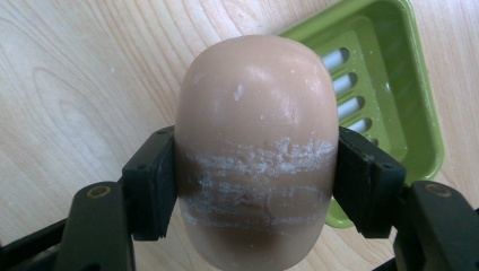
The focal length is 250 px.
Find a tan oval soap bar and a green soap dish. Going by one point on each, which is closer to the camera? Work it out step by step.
Tan oval soap bar: at (257, 125), depth ≈ 6.8 cm
Green soap dish: at (362, 34), depth ≈ 15.7 cm
Compare the depths: 6.8 < 15.7
Answer: tan oval soap bar
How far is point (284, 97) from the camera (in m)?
0.068
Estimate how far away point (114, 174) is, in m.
0.161
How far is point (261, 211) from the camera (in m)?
0.075
